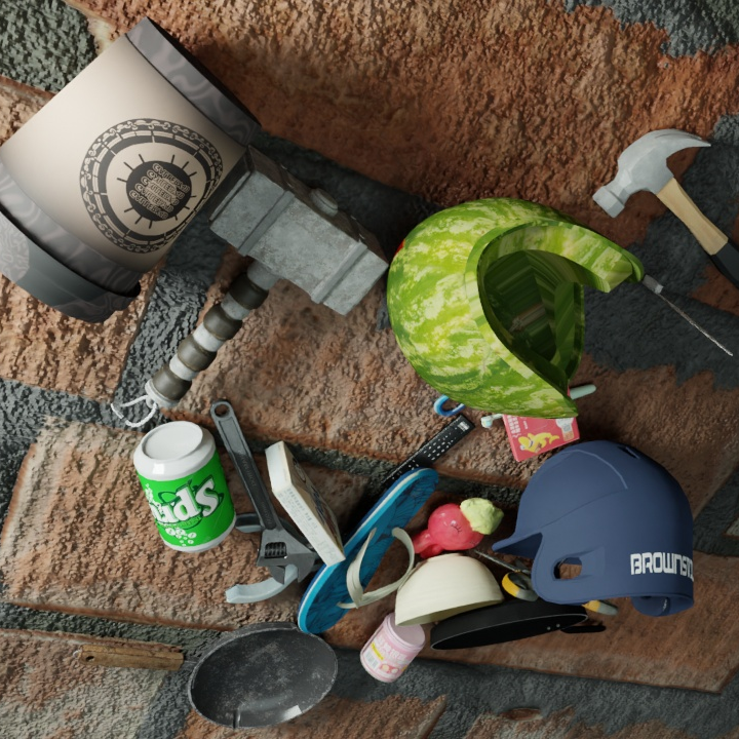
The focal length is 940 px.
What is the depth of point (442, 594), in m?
1.242
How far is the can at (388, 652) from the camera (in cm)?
133.9
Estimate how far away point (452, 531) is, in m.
1.240
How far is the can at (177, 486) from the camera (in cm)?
107.0
